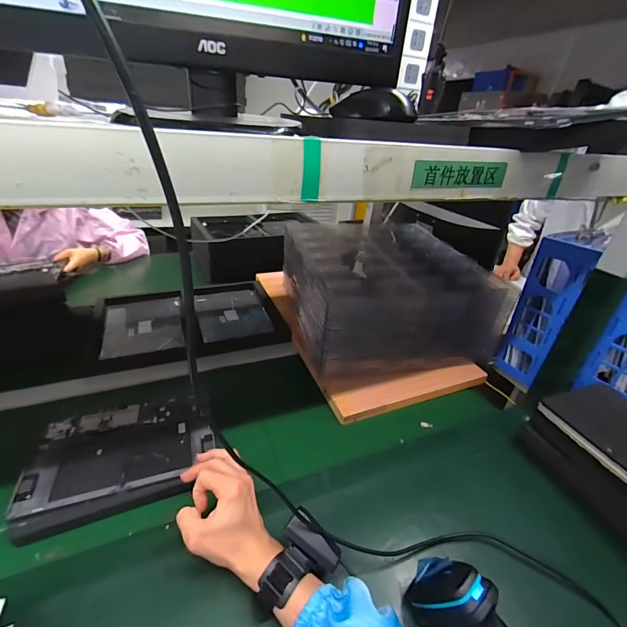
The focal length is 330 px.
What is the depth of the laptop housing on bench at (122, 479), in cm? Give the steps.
Endpoints: (6, 513), (215, 443)
Actual size: about 33.4 cm
Size in the image = sqrt((215 - 6)^2 + (513 - 443)^2) = 220 px
Distance from the camera = focal length * actual size / size in the image = 330 * 33.4 / 220 = 50.1 cm
